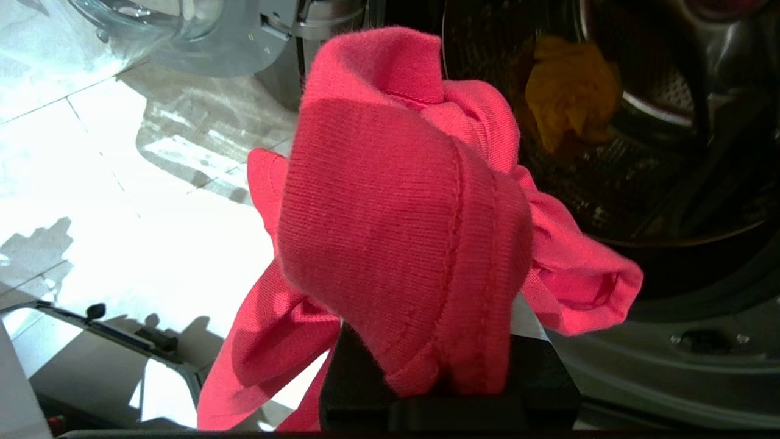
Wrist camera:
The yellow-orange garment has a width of 17.0cm.
